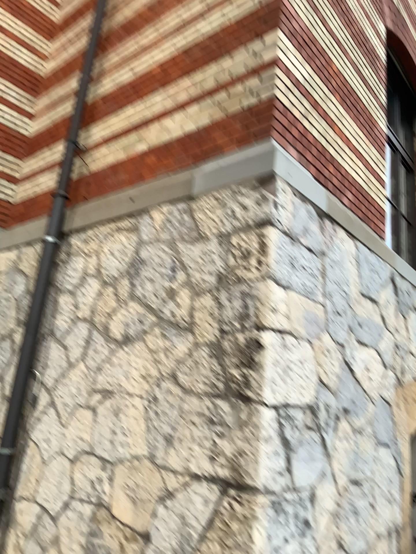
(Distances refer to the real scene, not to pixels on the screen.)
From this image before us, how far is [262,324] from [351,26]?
3194 mm

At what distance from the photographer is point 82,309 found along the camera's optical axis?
331 centimetres

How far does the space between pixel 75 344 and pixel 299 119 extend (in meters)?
2.17

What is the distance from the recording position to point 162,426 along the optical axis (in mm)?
2480

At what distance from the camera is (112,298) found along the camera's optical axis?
10.1 ft

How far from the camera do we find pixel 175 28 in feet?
12.3

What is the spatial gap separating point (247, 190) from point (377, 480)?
2157 mm

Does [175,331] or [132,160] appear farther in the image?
[132,160]

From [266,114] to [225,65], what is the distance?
625mm

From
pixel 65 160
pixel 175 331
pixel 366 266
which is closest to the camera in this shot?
pixel 175 331

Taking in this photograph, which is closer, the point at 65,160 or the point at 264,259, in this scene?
the point at 264,259

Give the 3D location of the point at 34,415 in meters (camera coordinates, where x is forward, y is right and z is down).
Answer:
(3.33, -1.25, 1.05)

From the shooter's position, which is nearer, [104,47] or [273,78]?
[273,78]

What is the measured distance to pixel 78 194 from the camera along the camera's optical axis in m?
3.88

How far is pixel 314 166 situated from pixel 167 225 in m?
1.10

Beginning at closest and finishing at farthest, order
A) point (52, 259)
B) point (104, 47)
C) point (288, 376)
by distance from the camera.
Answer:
point (288, 376) < point (52, 259) < point (104, 47)

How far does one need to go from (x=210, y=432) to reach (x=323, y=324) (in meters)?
0.95

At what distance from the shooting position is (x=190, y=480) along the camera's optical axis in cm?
227

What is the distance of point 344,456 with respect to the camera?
2770 mm

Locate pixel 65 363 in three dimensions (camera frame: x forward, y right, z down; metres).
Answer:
(3.27, -1.01, 0.66)

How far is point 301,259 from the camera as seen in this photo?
8.65 feet

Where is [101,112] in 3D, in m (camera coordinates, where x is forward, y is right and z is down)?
(4.03, -0.92, -1.39)

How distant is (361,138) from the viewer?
3.94m
